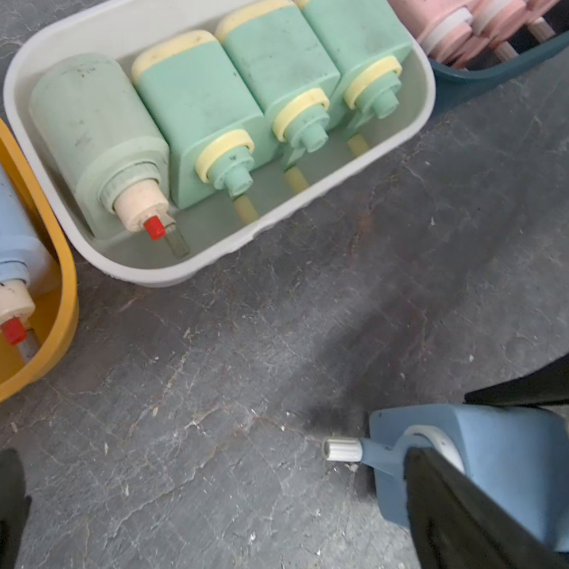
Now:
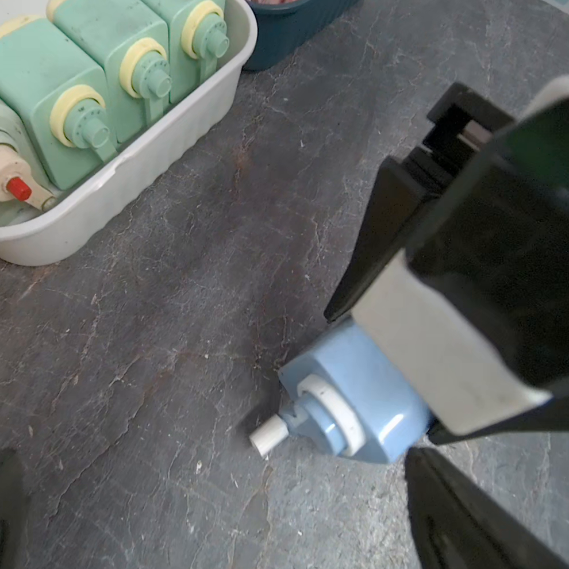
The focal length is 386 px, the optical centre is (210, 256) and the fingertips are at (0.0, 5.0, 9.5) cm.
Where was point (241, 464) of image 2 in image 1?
[292, 549]
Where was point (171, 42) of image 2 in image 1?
[336, 91]
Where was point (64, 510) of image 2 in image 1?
[122, 536]
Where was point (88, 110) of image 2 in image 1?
[239, 159]
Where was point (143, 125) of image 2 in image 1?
[274, 161]
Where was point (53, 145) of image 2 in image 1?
[190, 177]
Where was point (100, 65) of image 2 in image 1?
[261, 110]
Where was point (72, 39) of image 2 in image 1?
[239, 73]
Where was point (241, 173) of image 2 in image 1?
[360, 238]
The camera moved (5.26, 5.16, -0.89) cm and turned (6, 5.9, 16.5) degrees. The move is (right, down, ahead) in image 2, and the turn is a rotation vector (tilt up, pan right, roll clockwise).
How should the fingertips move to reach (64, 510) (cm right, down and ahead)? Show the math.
Match in image 1: (122, 536)
Lens distortion: small
Without the rotation = (122, 536) rotated by (-6, -5.9, -16.5) degrees = (169, 631)
Disparity in y = 631 - 510 = 121 px
Pixels from centre = 631 - 256 = 375 px
Depth = (focal length * move down - pixels from centre * move ahead) / disparity = (386 * 5.16 - 375 * (-0.89)) / 121 = (1991.76 - (-333.75)) / 121 = 2325.51 / 121 = 19.2 cm
Right of the camera ~ -7.3 cm
Down from the camera ~ 11.9 cm
Offset = (right, down, depth) - fingertips = (-7.3, 11.9, 19.2) - (0.0, 5.0, 9.5) = (-7.3, 6.9, 9.7) cm
Would closing now pinch that exact spot? no
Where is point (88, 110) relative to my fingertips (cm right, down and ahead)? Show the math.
Match in image 1: (239, 159)
Lens distortion: small
Without the rotation = (239, 159) rotated by (-6, -5.9, -16.5) degrees = (177, 202)
Disparity in y = 202 - 110 = 92 px
Pixels from centre = 202 - 256 = -54 px
Depth = (focal length * move down - pixels from centre * move ahead) / disparity = (386 * 5.16 - (-54) * (-0.89)) / 92 = (1991.76 - 48.06) / 92 = 1943.7 / 92 = 21.1 cm
Right of the camera ~ -6.7 cm
Down from the camera ~ -7.5 cm
Offset = (right, down, depth) - fingertips = (-6.7, -7.5, 21.1) - (0.0, 5.0, 9.5) = (-6.7, -12.5, 11.6) cm
Would closing now pinch that exact spot? no
